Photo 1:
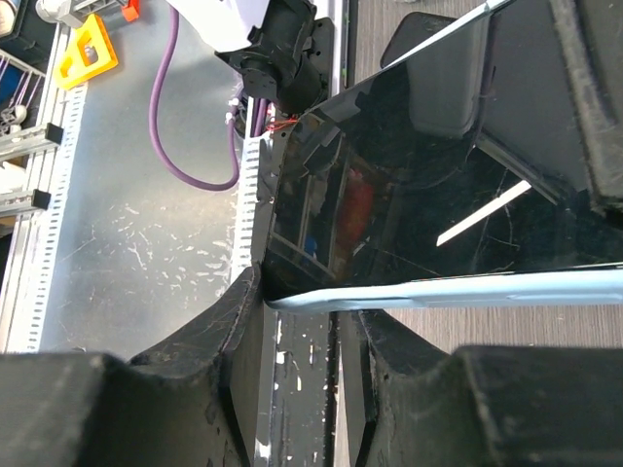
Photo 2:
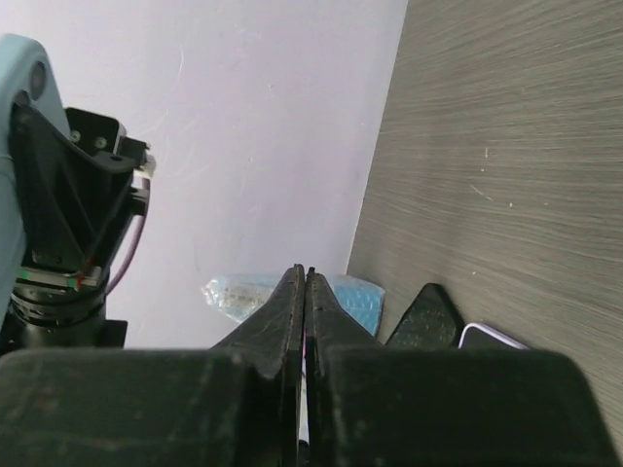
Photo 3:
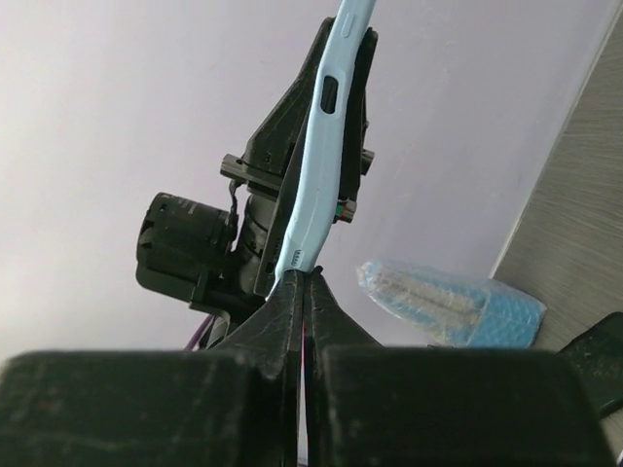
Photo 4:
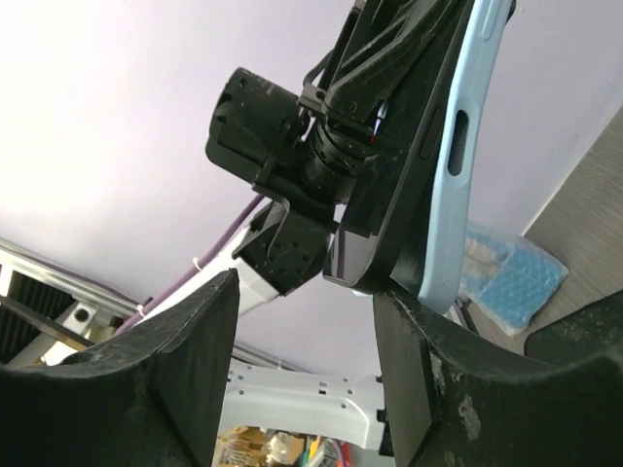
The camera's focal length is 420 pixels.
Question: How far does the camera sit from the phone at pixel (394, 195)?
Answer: Its depth is about 13.1 centimetres.

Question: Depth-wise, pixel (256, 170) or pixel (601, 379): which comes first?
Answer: It's pixel (601, 379).

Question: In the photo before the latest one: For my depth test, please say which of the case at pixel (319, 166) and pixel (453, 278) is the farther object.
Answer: It's pixel (453, 278).

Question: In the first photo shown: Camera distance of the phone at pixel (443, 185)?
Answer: I'd say 9.5 centimetres.

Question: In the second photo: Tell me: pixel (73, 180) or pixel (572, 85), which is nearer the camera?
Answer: Pixel (73, 180) sits closer.

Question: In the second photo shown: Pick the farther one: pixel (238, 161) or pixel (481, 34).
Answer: Pixel (238, 161) is further.

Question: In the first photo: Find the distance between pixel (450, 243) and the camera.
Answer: Depth: 8.8 centimetres.

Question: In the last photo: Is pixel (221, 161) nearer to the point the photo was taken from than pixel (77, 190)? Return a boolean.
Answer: true

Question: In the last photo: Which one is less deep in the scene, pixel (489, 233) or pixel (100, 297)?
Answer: Pixel (489, 233) is closer.

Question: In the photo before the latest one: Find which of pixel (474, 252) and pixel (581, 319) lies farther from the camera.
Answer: Pixel (474, 252).

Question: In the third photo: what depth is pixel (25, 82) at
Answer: Somewhere near 58.0 centimetres.

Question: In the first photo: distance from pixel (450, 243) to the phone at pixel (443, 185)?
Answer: Roughly 1.5 centimetres.

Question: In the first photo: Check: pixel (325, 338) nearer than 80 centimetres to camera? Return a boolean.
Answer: true

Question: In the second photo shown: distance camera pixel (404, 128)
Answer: It's about 56.7 centimetres away.

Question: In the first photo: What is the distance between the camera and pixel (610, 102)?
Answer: Approximately 6.4 centimetres.

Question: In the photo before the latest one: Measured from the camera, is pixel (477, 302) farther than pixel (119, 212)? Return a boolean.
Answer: false

